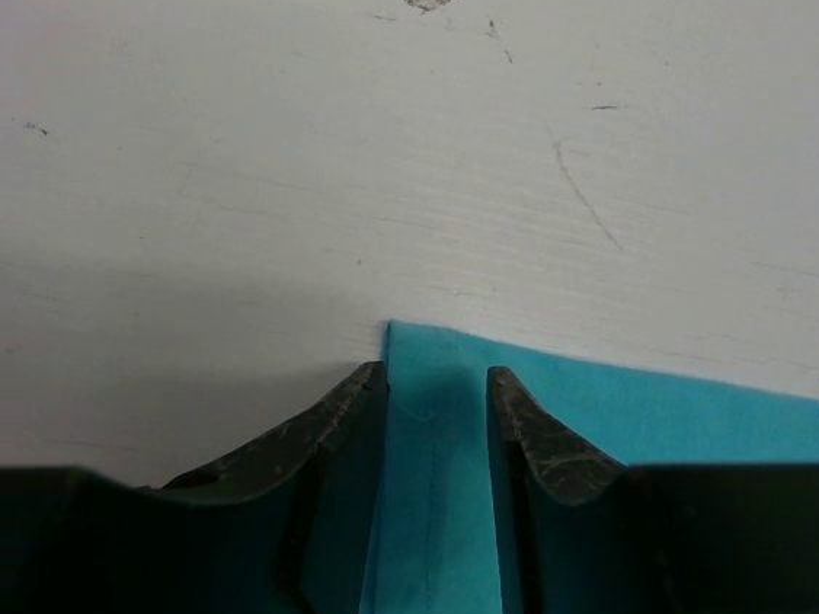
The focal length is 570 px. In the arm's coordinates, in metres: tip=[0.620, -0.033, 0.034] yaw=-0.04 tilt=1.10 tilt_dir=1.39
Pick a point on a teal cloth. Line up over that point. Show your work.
Teal cloth: at (434, 607)
Going straight down, the gripper lands at: (424, 381)
Error right in the image ≈ 0.004 m
Error up in the image ≈ -0.061 m
Image right, in the arm's axes = (cos(yaw), sin(yaw)) = (cos(-0.04), sin(-0.04)) = (0.999, -0.040)
Image up, in the arm's axes = (-sin(yaw), cos(yaw)) = (0.040, 0.999)
Move = error right * image right + error up * image up = 0.004 * (0.999, -0.040) + (-0.061) * (0.040, 0.999) = (0.002, -0.061) m
Target = tip + move = (0.620, -0.033) + (0.002, -0.061) = (0.622, -0.094) m
Distance to move = sqrt(0.002^2 + (-0.061)^2) = 0.061 m
Lined up already (within 0.02 m)? 0.061 >= 0.02, so no
